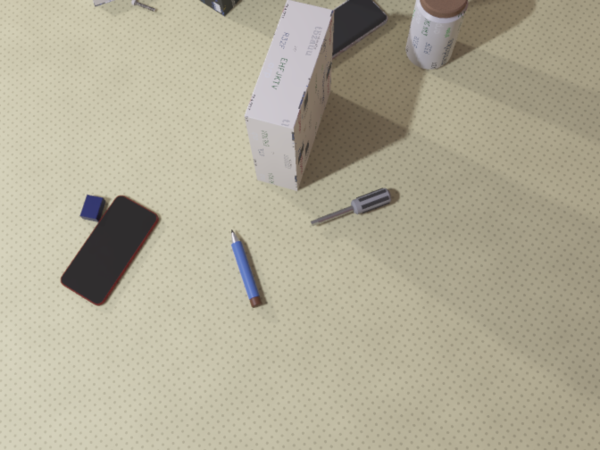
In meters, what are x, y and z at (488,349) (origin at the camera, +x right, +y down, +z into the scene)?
(0.252, 0.167, 0.937)

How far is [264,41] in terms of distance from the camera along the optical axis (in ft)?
3.606

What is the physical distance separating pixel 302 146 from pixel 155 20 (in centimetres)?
37.6

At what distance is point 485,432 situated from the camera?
90.4cm

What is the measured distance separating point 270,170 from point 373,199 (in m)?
0.152

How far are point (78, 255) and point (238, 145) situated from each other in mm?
288

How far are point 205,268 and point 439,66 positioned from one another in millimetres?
471

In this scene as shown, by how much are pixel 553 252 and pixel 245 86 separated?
0.515 m

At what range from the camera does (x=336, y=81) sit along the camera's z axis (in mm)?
1073

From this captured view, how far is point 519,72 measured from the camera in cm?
107.1

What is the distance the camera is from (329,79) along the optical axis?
1.020 m

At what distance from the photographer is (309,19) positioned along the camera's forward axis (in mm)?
871

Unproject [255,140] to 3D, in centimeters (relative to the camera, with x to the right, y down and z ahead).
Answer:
(-5.7, -10.9, 88.8)

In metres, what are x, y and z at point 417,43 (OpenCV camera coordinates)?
(0.172, -0.267, 1.023)

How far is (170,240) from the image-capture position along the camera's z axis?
0.995m

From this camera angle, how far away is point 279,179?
0.991m

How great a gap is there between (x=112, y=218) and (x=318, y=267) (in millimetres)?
309

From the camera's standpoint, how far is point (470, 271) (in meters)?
0.972
